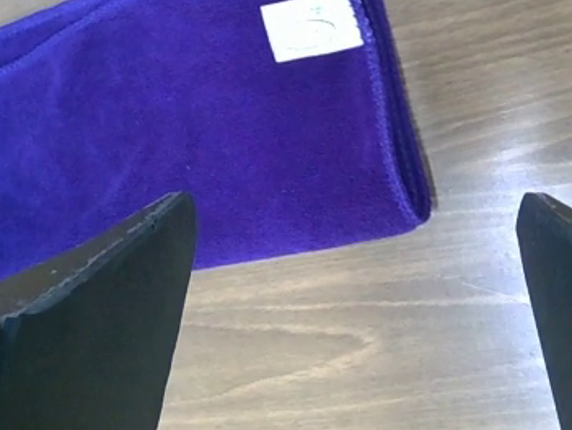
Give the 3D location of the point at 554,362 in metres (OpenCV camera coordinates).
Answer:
(0.052, 0.029, 0.121)

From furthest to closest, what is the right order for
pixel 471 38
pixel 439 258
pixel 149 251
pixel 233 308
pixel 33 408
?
pixel 233 308
pixel 439 258
pixel 471 38
pixel 149 251
pixel 33 408

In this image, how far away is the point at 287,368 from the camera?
33.3 centimetres

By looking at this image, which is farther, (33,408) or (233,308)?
(233,308)

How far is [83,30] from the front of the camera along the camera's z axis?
32.5 centimetres

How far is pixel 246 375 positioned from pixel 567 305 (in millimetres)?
255

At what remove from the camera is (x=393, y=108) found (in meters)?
0.260

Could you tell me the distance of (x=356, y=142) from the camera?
275mm

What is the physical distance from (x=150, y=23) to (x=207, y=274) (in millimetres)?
131

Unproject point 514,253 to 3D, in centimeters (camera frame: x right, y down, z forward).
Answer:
(9.9, 1.6, 26.9)

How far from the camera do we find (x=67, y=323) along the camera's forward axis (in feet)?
0.296

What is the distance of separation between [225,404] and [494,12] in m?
0.248

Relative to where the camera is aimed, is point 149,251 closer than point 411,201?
Yes

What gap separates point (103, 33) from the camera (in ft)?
1.056

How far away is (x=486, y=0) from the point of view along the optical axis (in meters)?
0.237

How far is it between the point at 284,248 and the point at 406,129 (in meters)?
0.083

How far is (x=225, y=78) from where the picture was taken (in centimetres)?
30.2

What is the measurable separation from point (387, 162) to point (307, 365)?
0.120m

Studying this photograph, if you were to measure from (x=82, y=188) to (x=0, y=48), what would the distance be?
0.090m

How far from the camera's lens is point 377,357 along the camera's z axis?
310 mm

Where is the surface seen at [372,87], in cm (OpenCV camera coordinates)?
(3.6, -5.5, 26.0)

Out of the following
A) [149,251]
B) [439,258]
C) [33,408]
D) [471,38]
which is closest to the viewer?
[33,408]

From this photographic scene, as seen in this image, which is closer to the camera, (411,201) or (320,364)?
(411,201)
